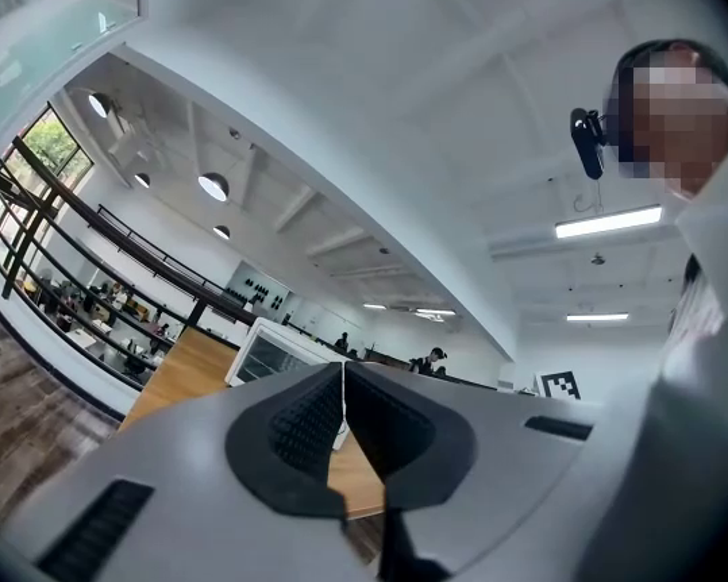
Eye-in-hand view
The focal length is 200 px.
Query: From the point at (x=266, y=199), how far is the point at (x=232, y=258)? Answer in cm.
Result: 218.1
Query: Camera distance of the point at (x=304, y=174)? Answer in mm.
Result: 1408
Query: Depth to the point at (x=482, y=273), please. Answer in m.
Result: 3.108
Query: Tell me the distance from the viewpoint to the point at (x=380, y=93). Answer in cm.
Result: 174.4
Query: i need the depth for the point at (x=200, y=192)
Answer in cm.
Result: 448.5
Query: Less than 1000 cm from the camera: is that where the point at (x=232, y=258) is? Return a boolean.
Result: True
